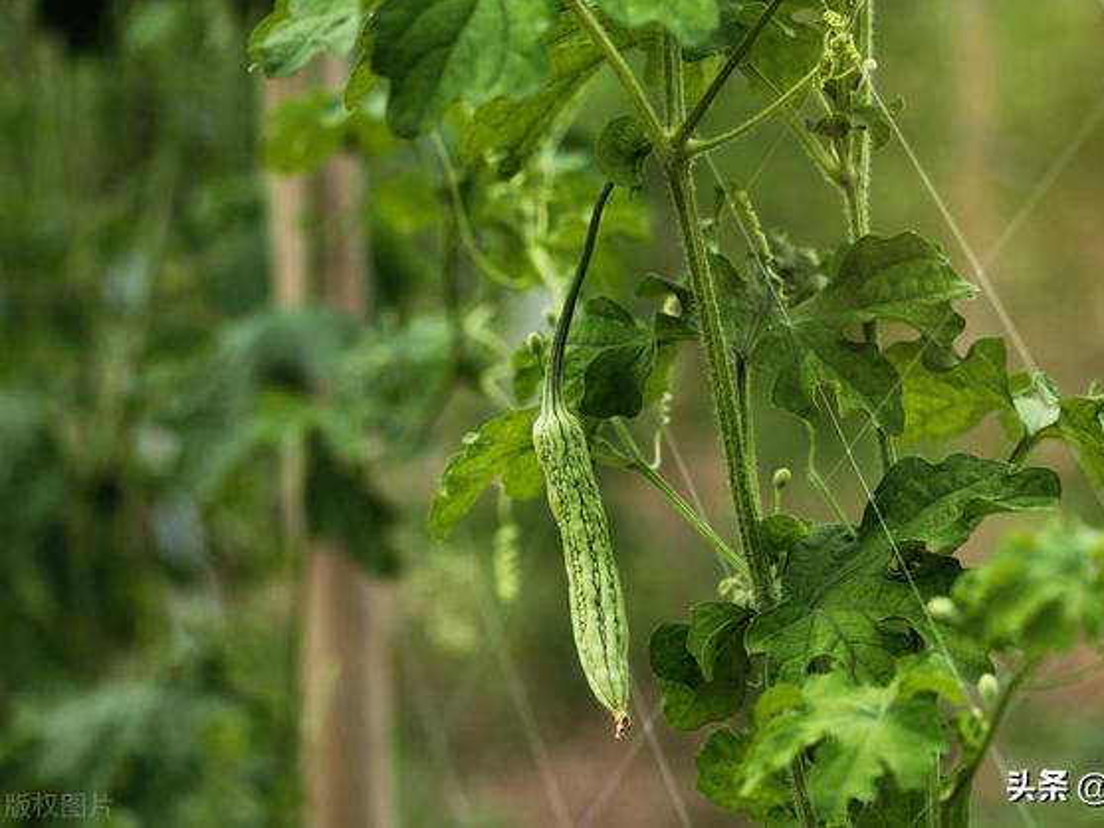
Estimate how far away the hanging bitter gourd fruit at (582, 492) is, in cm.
206.4
